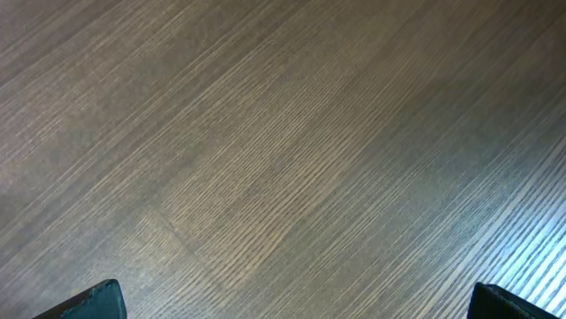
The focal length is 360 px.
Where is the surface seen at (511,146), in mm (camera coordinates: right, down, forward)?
(201, -11, 303)

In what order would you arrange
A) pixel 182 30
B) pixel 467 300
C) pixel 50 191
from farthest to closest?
1. pixel 182 30
2. pixel 50 191
3. pixel 467 300

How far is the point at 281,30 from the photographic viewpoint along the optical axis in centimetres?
33.5

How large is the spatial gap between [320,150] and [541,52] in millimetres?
228

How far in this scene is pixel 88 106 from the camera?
1.070 ft

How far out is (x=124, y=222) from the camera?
0.996 ft

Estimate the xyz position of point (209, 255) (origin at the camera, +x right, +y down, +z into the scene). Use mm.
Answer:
(-59, 78, 295)

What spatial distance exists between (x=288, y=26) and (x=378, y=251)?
217 mm

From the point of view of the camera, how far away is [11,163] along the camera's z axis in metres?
0.32

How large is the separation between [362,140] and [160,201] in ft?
0.59

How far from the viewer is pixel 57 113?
1.069 ft

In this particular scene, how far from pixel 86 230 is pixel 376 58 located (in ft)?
0.95

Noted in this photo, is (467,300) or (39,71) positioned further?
(39,71)

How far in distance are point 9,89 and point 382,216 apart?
34.5 centimetres

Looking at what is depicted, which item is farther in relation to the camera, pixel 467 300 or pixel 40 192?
pixel 40 192

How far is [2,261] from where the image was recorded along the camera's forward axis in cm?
30.1

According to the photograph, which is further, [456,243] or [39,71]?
[39,71]

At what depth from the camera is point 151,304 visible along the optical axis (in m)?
0.29

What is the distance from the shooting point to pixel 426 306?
28.0 centimetres

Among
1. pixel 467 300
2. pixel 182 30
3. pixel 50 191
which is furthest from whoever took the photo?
pixel 182 30

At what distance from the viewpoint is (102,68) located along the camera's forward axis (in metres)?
0.33

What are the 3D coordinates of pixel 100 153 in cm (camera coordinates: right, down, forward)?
(-15.6, -0.5, 31.7)

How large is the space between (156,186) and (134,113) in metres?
0.07
